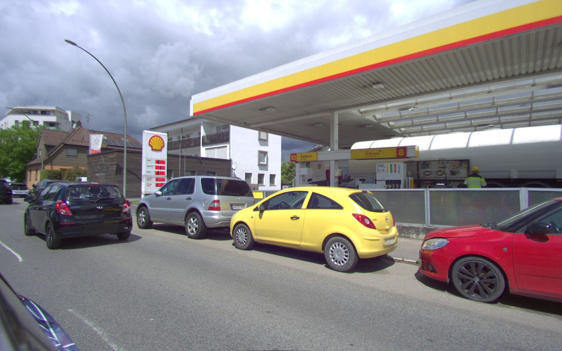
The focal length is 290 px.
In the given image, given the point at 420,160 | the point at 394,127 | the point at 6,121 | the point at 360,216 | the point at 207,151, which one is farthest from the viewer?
the point at 6,121

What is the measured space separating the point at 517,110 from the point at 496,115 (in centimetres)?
90

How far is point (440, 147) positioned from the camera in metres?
12.8

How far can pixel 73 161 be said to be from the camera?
38792mm

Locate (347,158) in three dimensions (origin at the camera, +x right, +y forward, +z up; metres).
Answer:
(3.35, 13.79, 0.76)

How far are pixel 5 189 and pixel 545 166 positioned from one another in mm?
28228

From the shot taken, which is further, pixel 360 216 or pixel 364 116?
pixel 364 116

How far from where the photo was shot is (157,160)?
21.4 m

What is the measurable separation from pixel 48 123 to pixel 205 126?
66059 millimetres

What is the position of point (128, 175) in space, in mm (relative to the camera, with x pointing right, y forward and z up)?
(-11450, 22534, -85)

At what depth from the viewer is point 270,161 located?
115 feet

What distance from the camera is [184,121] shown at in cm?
3551

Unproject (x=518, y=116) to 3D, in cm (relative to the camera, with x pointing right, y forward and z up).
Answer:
(1425, 1718, 330)

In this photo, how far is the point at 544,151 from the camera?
34.6 ft

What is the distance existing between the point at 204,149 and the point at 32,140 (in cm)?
2842

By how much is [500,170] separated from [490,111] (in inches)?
253

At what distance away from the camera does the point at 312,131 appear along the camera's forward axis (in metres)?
20.4

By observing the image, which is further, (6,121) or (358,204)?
(6,121)

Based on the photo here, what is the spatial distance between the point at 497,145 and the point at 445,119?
21.8 feet

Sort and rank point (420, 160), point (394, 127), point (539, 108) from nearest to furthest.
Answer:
point (420, 160) → point (539, 108) → point (394, 127)

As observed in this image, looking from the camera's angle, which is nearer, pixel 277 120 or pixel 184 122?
pixel 277 120

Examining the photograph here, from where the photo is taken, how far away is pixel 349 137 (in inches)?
880

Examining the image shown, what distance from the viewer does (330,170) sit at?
14.4 meters
